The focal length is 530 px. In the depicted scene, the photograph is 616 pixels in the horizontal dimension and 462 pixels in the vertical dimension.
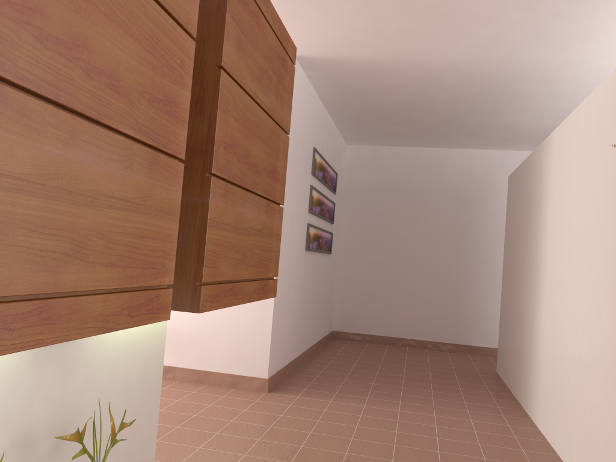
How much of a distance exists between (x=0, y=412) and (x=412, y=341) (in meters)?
5.69

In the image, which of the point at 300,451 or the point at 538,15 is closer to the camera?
the point at 300,451

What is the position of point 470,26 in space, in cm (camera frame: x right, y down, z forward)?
(100, -126, 329)

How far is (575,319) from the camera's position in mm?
2857

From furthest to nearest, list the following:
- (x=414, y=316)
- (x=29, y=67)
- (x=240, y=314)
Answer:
(x=414, y=316) > (x=240, y=314) > (x=29, y=67)

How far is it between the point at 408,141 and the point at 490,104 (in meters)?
1.73

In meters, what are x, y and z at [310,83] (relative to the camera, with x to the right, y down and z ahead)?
(0.02, -1.27, 4.58)

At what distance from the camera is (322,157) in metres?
5.28

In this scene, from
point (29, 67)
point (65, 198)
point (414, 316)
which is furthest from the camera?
point (414, 316)

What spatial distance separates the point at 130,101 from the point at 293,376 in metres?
3.63

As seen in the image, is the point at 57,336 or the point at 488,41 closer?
the point at 57,336

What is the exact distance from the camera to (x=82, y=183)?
103cm

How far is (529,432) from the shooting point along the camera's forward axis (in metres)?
3.39

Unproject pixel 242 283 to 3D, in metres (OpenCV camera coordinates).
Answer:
(-0.25, 0.20, 2.01)

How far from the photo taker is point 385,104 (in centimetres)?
504

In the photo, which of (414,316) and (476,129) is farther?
(414,316)

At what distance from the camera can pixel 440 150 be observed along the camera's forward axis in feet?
21.9

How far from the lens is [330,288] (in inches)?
253

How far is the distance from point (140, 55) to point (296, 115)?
10.0 ft

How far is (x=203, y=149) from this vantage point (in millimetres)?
1666

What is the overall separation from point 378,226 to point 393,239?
242 mm

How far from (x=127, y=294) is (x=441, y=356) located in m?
5.39

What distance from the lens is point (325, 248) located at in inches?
231
